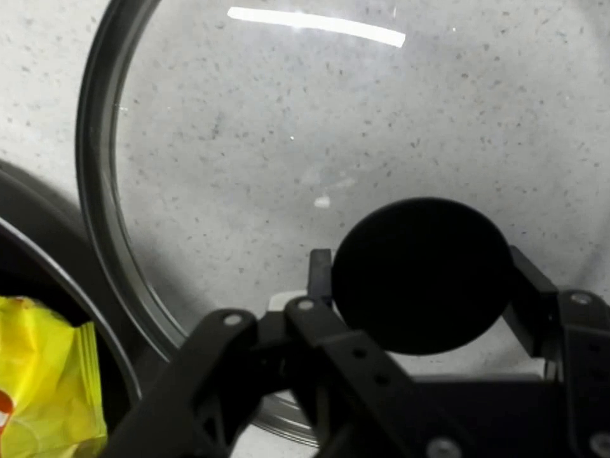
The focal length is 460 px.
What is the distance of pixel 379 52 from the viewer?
0.712 feet

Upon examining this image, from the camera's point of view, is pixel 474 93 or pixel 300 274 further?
pixel 300 274

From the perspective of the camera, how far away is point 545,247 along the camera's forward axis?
256 millimetres

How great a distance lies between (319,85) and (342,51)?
1.9 cm

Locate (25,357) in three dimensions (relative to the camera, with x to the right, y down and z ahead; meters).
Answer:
(-0.134, 0.062, 0.231)

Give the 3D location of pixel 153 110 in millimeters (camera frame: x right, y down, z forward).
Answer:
(-75, -59, 233)

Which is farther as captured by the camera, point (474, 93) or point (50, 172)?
point (50, 172)

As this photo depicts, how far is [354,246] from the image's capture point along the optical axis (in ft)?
0.49

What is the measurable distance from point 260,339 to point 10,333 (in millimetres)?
176

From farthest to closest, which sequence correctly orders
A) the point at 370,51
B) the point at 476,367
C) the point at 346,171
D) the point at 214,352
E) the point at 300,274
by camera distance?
1. the point at 476,367
2. the point at 300,274
3. the point at 346,171
4. the point at 370,51
5. the point at 214,352

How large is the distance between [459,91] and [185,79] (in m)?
0.13

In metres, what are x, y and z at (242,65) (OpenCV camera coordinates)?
(-0.030, -0.078, 0.222)

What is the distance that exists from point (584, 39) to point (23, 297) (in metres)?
0.30

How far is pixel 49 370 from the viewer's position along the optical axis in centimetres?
21.8

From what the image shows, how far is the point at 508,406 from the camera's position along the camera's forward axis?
0.279 ft

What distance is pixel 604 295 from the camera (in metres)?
0.27

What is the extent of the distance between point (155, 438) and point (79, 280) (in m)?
0.15

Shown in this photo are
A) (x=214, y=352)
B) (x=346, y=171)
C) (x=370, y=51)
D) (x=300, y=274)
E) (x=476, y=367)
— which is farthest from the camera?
(x=476, y=367)

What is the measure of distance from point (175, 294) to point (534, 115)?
0.716 ft

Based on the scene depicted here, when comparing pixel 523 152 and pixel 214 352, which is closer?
pixel 214 352

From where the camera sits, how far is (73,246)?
0.719ft

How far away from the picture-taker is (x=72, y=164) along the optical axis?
0.25 m

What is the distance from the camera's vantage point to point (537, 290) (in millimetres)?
128
